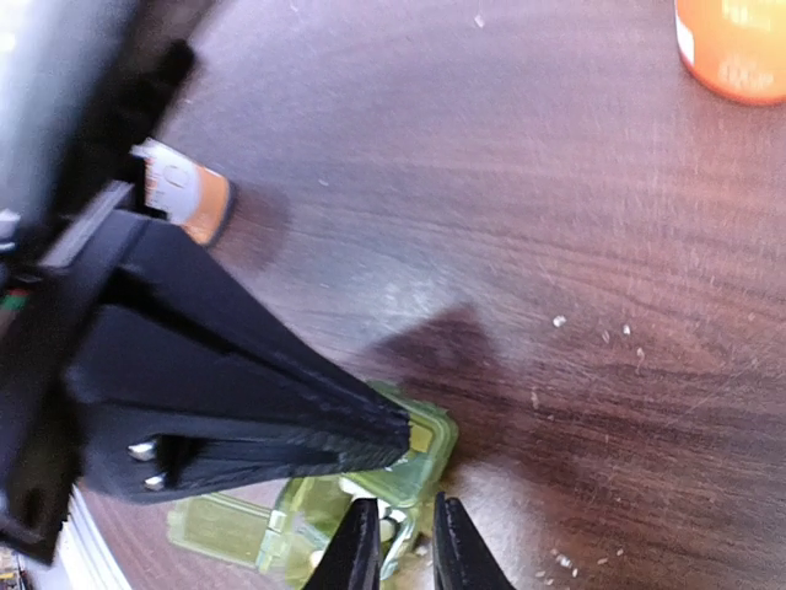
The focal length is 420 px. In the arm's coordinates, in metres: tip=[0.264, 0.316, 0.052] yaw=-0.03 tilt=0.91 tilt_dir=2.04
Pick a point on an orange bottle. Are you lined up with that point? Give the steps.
Orange bottle: pixel (710, 33)
Spot straight below the gripper: (469, 495)
Offset right in the picture ≈ 0.109 m
Offset up in the picture ≈ 0.123 m
Picture right, in the arm's axes = (cos(yaw), sin(yaw)) = (cos(-0.03), sin(-0.03)) = (1.000, -0.030)
Picture up, in the arm's axes = (-sin(yaw), cos(yaw)) = (0.030, 1.000)
Move = offset right · picture right + offset up · picture up = 0.109 · (1.000, -0.030) + 0.123 · (0.030, 1.000) = (0.113, 0.120) m
New position = tip + move = (0.264, 0.316) + (0.113, 0.120) = (0.377, 0.436) m
Distance to move = √(0.113² + 0.120²) = 0.165 m
Lined up (within 0.02 m)? 0.165 ≥ 0.02, so no
